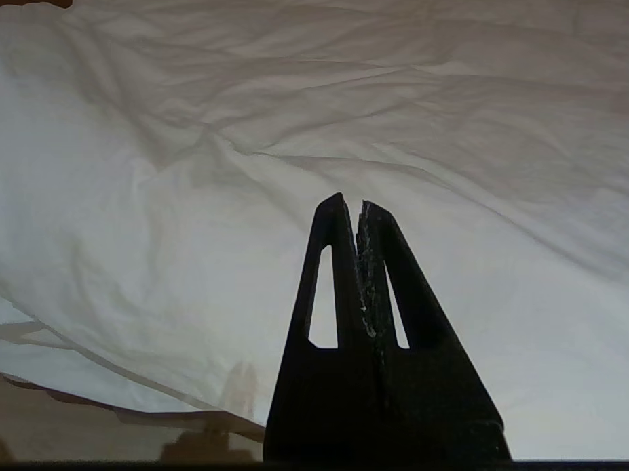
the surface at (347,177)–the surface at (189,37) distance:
428 mm
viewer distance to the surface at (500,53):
725 mm
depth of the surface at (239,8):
814 mm
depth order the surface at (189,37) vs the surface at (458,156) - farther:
the surface at (189,37)
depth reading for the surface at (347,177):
445 mm
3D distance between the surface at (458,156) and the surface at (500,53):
357 mm
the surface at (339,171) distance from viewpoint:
450 mm
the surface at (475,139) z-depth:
512 mm
